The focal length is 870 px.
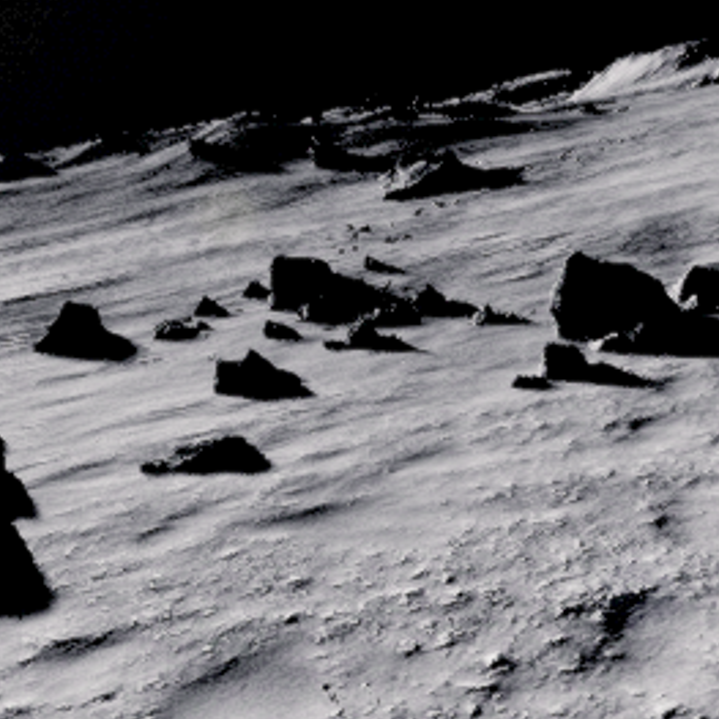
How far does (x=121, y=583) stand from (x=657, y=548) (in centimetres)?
376

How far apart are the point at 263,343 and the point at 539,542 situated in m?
12.4

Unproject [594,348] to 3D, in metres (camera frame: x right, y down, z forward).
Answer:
(3.47, -0.14, 12.68)

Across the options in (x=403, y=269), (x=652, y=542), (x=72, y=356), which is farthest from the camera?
(x=403, y=269)

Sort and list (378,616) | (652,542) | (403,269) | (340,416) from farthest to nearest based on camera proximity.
(403,269) → (340,416) → (652,542) → (378,616)

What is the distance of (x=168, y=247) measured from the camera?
4629 cm

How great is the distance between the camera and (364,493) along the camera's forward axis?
7.68m

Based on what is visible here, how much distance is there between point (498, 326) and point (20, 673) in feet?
37.8

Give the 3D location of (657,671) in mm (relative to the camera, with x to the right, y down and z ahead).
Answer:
(1475, 1543, 4211)

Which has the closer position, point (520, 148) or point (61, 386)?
point (61, 386)

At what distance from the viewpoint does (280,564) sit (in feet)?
20.6

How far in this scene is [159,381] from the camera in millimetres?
15751

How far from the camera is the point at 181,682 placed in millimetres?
4802

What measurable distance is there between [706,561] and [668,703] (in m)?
1.63

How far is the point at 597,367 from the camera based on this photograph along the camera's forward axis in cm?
1160

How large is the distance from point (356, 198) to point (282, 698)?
5637 cm

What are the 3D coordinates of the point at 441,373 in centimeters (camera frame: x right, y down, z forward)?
(123, 22, 1282)

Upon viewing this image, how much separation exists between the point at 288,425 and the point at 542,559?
5.62m

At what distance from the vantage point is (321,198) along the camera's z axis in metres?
64.2

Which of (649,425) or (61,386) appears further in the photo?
(61,386)

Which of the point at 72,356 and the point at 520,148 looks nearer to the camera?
the point at 72,356

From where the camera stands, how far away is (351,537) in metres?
6.64

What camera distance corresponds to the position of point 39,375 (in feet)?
61.0
